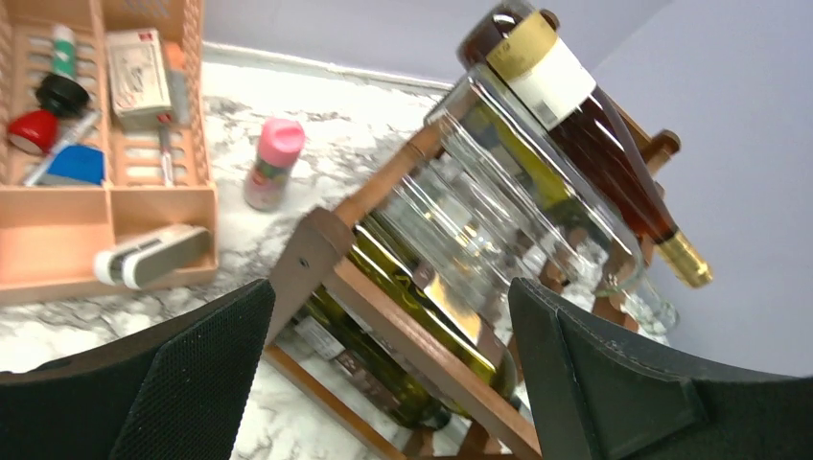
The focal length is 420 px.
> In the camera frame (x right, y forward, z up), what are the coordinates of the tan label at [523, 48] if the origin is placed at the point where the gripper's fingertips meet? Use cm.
(9.9, 18.3, 16.9)
